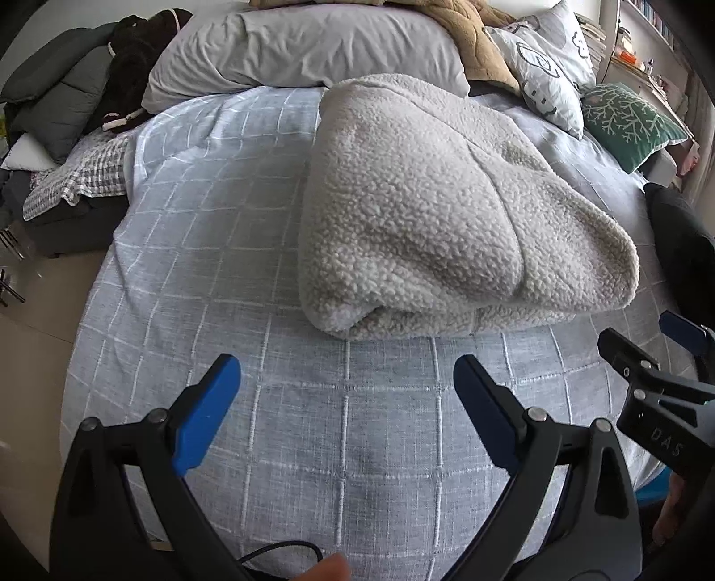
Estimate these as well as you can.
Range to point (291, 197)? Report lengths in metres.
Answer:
around 0.324 metres
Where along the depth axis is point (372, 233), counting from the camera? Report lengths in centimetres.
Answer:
around 15.5 centimetres
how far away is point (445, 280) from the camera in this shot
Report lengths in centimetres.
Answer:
around 15.1 centimetres
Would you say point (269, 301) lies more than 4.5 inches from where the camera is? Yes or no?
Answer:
yes
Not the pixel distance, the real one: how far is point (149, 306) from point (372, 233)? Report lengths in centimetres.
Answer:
around 24.3 centimetres
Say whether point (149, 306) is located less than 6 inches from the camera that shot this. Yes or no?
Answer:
no
